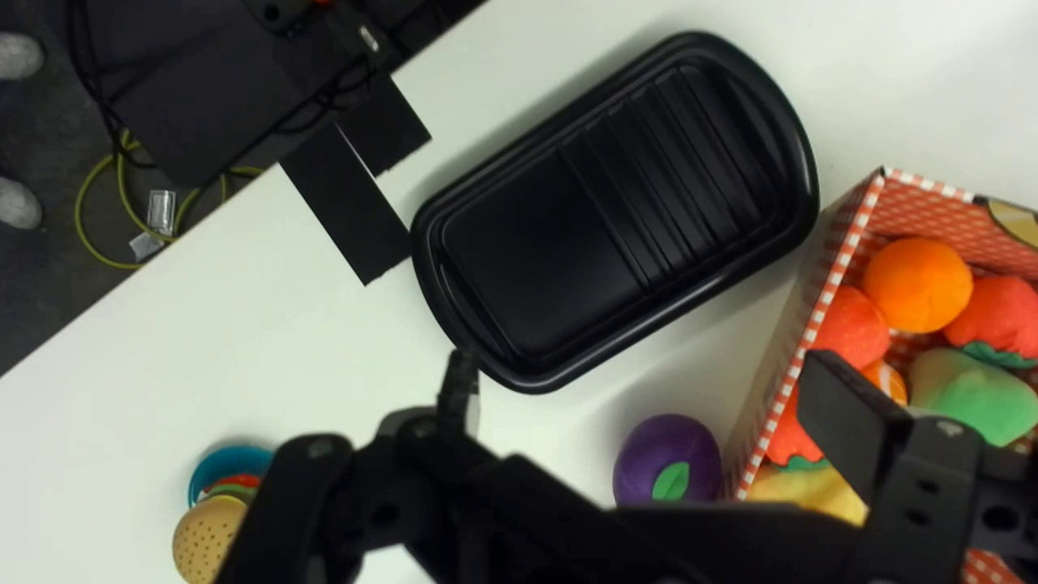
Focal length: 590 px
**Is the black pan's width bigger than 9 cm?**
yes

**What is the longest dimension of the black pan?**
26.2 cm

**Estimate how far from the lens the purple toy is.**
37.4 cm

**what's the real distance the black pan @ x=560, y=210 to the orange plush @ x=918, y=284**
21.9 cm

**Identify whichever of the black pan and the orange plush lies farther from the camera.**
the black pan

